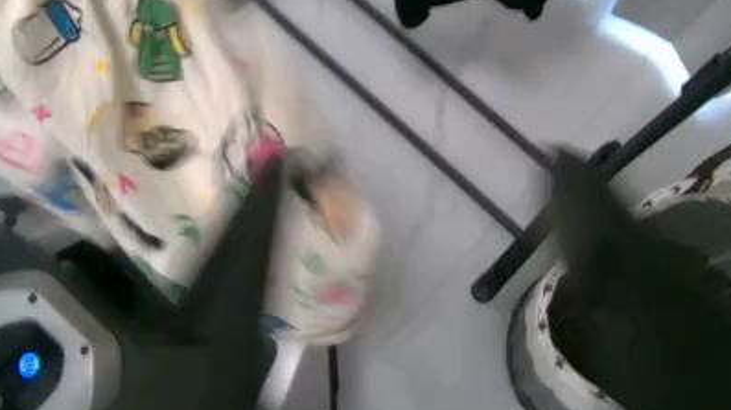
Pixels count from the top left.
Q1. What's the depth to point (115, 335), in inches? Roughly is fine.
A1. Around 19 inches.

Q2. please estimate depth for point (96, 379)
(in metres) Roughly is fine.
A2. Depth: 0.46 metres.

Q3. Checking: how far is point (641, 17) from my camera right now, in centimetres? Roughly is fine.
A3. Estimated at 111 centimetres.

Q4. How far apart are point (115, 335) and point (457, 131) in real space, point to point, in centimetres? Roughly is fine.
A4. About 76 centimetres, straight-line.

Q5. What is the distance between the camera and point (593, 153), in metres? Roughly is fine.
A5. Somewhere near 1.11 metres.

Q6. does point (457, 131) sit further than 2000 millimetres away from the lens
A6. No.

